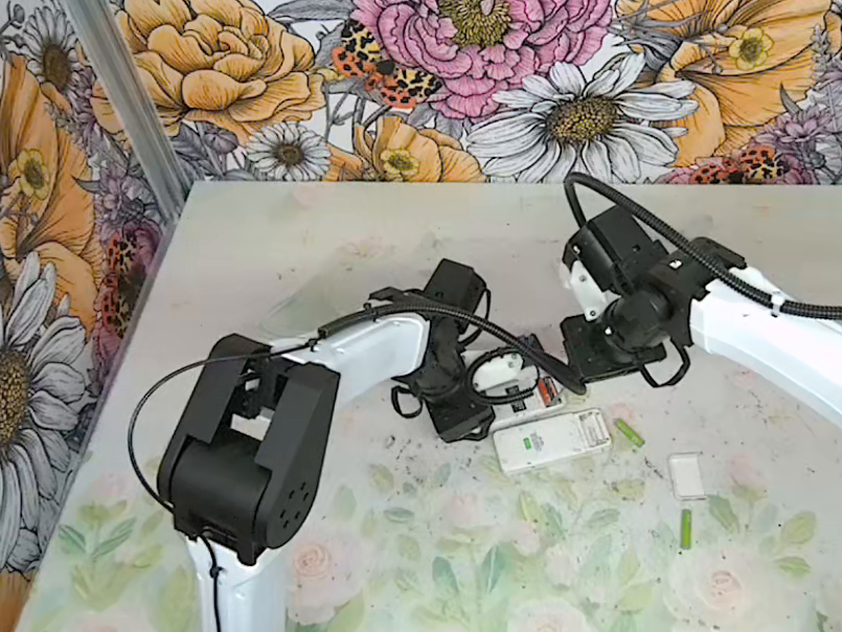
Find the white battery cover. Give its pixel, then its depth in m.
(686, 478), 0.942 m
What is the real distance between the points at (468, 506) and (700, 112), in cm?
64.3
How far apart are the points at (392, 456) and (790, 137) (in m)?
0.746
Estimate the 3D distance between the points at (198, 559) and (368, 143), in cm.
75.2
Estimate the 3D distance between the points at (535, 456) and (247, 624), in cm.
42.0
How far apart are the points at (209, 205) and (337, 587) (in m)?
0.655
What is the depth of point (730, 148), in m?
1.220
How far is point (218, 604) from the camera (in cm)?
57.9
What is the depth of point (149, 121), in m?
1.136
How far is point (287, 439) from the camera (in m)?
0.534
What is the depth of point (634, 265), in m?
0.704
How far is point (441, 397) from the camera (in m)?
0.861
